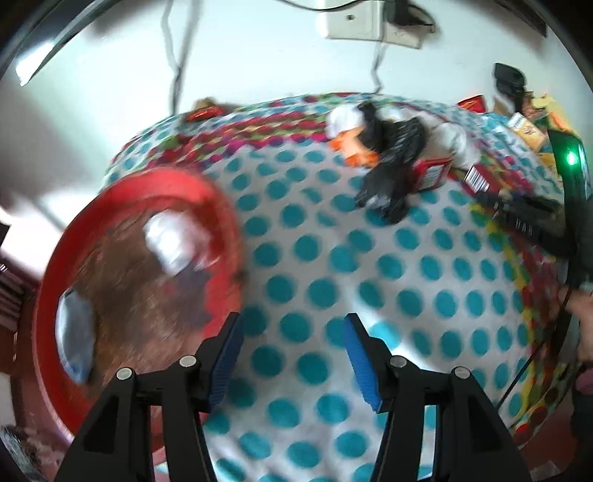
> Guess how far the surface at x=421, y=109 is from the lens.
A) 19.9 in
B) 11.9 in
B
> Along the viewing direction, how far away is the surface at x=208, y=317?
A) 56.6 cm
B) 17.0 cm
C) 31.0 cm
B
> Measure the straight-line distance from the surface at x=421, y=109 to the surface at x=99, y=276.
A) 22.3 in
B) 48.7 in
A
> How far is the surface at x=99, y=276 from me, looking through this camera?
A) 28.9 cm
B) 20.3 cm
B
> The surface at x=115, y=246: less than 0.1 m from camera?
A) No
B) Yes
A
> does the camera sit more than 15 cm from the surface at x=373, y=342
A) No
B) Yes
A
